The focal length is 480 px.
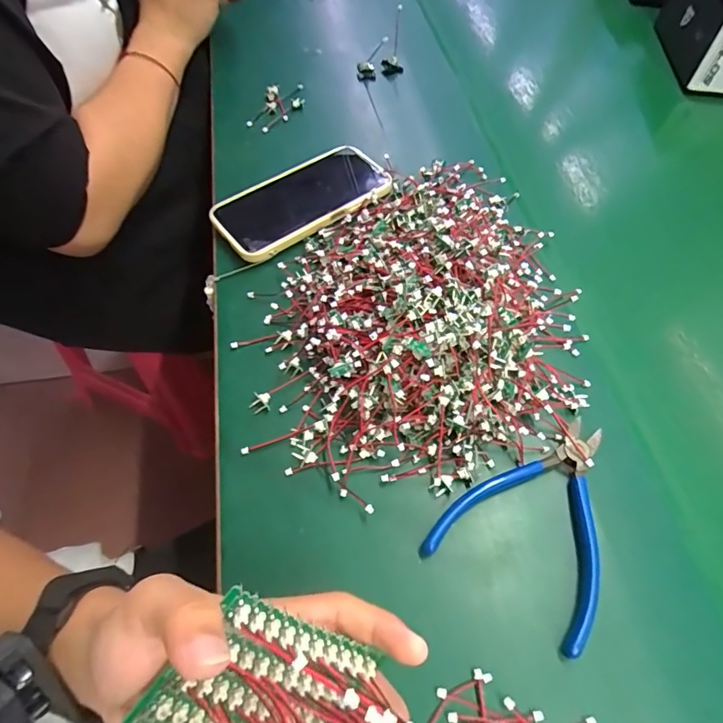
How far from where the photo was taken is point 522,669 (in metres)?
0.268

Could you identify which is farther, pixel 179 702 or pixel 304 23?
pixel 304 23

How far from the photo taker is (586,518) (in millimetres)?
305

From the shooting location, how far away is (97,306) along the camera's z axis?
622mm

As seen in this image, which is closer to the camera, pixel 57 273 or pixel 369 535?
pixel 369 535

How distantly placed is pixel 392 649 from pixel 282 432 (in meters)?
0.171

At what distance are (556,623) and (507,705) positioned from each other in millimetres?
54

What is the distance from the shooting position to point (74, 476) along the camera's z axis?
3.368 ft

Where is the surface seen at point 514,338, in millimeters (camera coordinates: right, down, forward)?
(111, -17, 345)

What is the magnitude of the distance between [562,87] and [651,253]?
0.582 metres

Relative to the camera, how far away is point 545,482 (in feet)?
1.073

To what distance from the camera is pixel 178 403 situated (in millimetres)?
970

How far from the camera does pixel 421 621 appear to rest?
0.933 feet

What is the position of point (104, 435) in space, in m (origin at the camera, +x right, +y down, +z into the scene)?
(-0.548, 0.158, 1.013)

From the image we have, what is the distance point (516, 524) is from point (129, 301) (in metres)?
0.546

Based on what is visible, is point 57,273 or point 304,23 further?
point 304,23

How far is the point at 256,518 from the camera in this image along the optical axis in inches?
12.40

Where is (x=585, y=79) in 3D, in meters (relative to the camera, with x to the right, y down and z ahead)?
(0.506, -0.636, 1.071)

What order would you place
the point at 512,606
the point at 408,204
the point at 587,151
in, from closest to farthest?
the point at 512,606 → the point at 408,204 → the point at 587,151

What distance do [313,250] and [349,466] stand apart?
19.9cm

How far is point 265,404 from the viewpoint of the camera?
13.82 inches

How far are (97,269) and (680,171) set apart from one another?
31.92 inches

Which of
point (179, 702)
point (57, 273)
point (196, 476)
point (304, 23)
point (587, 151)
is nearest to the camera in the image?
point (179, 702)
